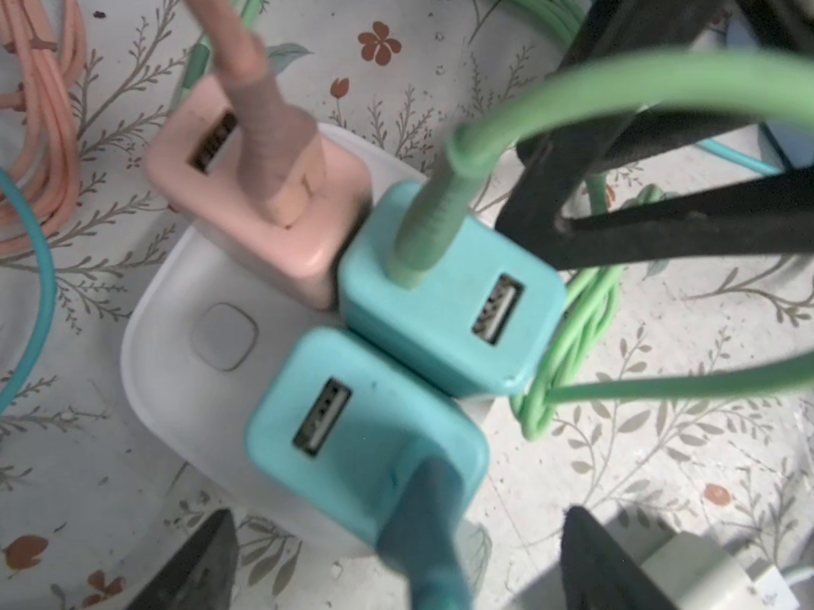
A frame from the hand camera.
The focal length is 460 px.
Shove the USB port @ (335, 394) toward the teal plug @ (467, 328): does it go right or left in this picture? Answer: right
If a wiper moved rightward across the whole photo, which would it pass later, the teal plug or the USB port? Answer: the teal plug
